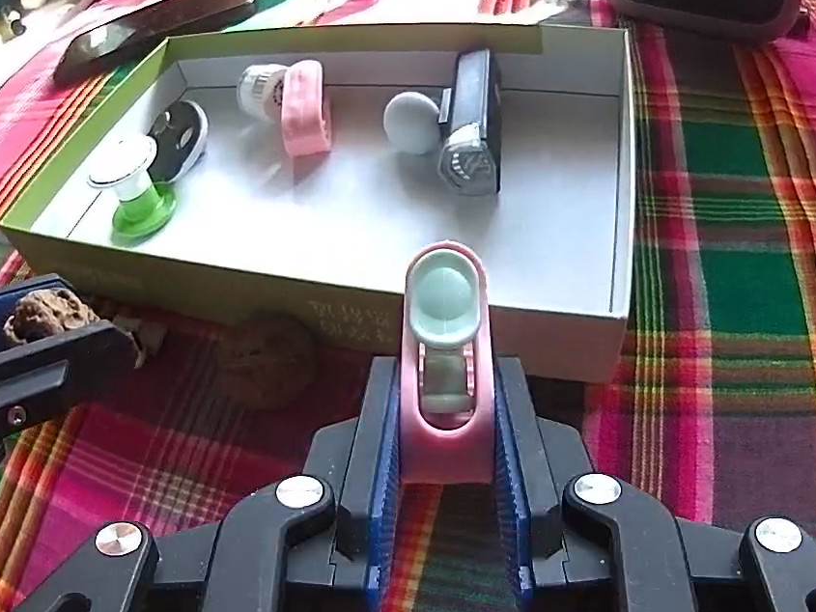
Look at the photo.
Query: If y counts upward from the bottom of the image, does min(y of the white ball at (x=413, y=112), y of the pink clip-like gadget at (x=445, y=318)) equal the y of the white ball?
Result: no
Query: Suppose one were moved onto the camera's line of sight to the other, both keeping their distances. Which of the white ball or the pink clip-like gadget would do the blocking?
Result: the pink clip-like gadget
